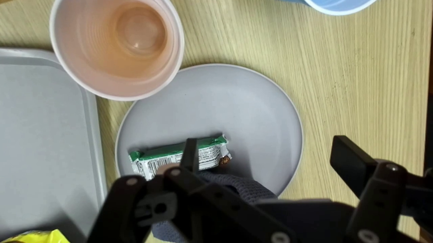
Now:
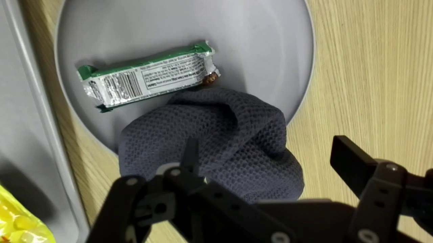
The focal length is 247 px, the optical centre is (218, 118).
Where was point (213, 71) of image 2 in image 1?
[227, 155]
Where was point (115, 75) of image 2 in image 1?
[156, 160]
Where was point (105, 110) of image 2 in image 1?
hidden
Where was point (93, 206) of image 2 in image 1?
out of view
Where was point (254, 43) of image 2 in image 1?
[257, 134]
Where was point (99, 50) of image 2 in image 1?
[145, 139]
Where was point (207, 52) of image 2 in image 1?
[223, 143]
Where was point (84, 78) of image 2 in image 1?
[133, 160]
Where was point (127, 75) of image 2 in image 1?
[165, 160]
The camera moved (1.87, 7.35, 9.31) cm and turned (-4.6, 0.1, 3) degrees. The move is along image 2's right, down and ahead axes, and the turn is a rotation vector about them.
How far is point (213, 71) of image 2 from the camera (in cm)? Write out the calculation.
In image 1: (227, 155)
Lens distortion: small
Without the rotation = (227, 155) rotated by (4.6, -0.1, -3) degrees = (228, 134)
Parallax in y = 134 − 71 = 63 px
Pixels from centre = 134 − 118 = 16 px
Depth = (focal length × move down − pixels from centre × move ahead) ÷ parallax = (247 × 7.35 − 16 × 9.31) ÷ 63 = (1815.45 − 148.96) ÷ 63 = 1666.49 ÷ 63 = 26.5 cm
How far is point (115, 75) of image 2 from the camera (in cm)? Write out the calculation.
In image 1: (156, 160)
Lens distortion: small
Without the rotation = (156, 160) rotated by (4.6, -0.1, -3) degrees = (158, 143)
Parallax in y = 143 − 75 = 68 px
Pixels from centre = 143 − 118 = 25 px
Depth = (focal length × move down − pixels from centre × move ahead) ÷ parallax = (247 × 7.35 − 25 × 9.31) ÷ 68 = (1815.45 − 232.75) ÷ 68 = 1582.7 ÷ 68 = 23.3 cm
